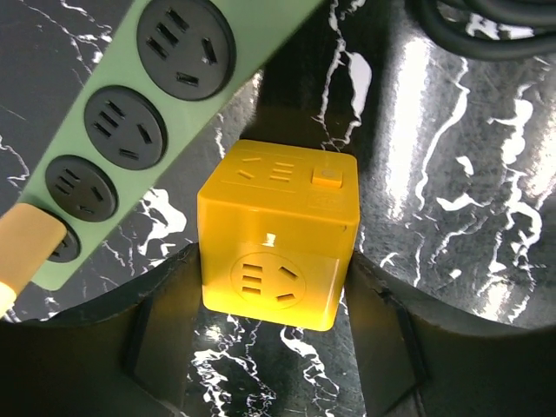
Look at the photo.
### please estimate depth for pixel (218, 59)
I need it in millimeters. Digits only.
121

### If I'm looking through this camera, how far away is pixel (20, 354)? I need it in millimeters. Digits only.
46

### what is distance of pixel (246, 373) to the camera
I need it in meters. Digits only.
0.281

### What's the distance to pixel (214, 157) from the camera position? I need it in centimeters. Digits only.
17.6

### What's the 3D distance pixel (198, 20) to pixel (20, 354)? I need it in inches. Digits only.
4.3

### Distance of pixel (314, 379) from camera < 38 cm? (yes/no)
yes

